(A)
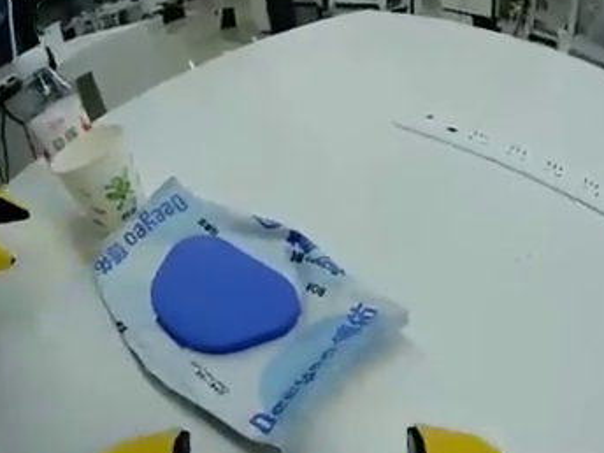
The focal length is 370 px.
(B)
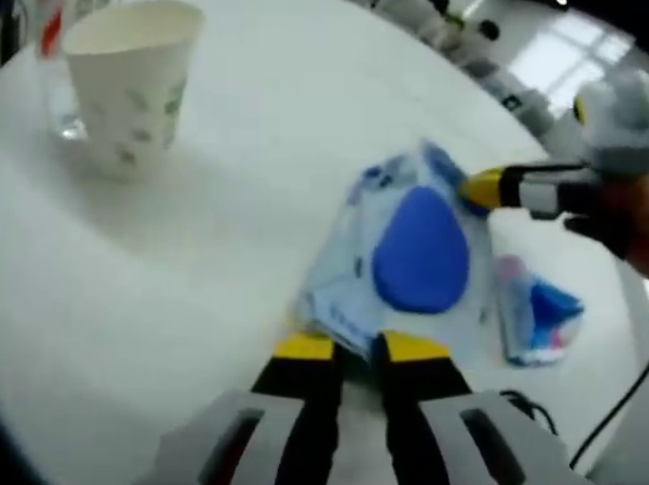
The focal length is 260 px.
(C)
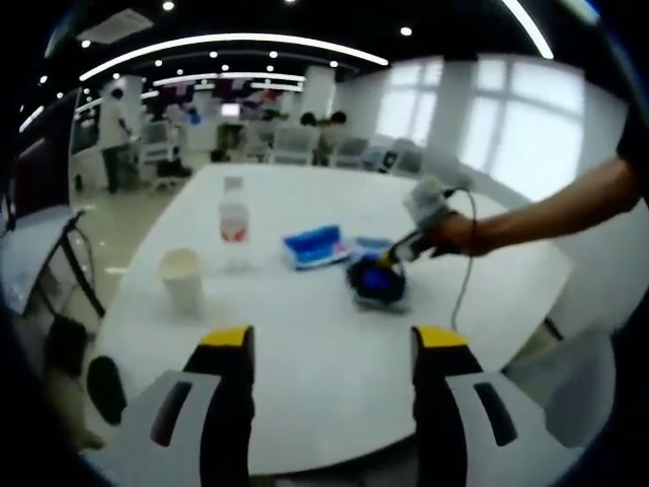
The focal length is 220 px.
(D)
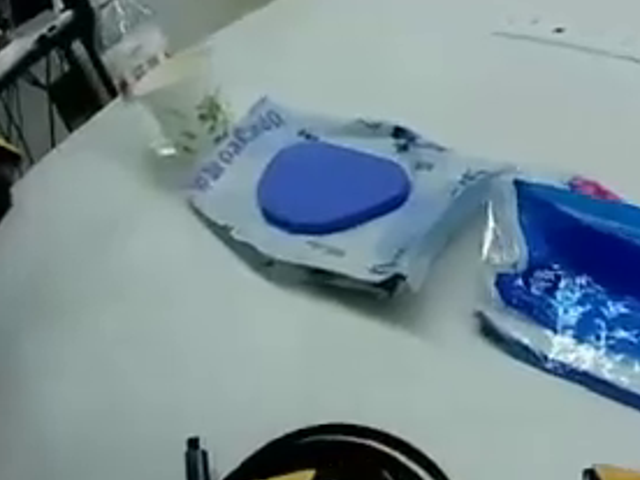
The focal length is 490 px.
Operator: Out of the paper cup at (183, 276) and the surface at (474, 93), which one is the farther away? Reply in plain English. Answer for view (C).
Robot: Of the paper cup at (183, 276) and the surface at (474, 93), the more remote from the camera is the surface at (474, 93).
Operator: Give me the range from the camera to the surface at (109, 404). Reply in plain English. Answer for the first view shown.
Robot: The picture puts the surface at (109, 404) at a depth of 0.183 m.
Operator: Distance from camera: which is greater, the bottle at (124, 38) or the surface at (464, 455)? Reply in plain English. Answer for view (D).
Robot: Of the bottle at (124, 38) and the surface at (464, 455), the one farther from the camera is the bottle at (124, 38).
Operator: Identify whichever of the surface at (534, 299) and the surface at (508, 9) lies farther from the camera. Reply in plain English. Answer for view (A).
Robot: Of the surface at (534, 299) and the surface at (508, 9), the one farther from the camera is the surface at (508, 9).
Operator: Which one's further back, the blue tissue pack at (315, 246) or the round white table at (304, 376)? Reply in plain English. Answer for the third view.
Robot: Comparing the round white table at (304, 376) and the blue tissue pack at (315, 246), the more distant object is the blue tissue pack.
